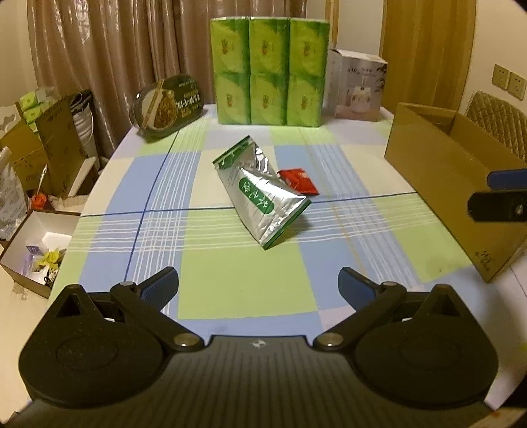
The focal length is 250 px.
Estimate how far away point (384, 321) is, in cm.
7.1
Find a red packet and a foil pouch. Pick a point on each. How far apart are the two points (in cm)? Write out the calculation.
Red packet: pixel (297, 178), depth ≈ 38.2 cm
Foil pouch: pixel (266, 204), depth ≈ 31.6 cm
Difference across the image ≈ 6.6 cm
Depth difference = 38.2 - 31.6 = 6.6 cm
Straight-line distance = √(difference across the image² + depth difference²) = √(6.6² + 6.6²) = 9.3 cm
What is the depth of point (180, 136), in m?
0.53
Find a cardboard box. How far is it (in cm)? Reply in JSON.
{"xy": [52, 227], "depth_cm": 61.8}
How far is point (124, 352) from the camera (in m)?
0.05
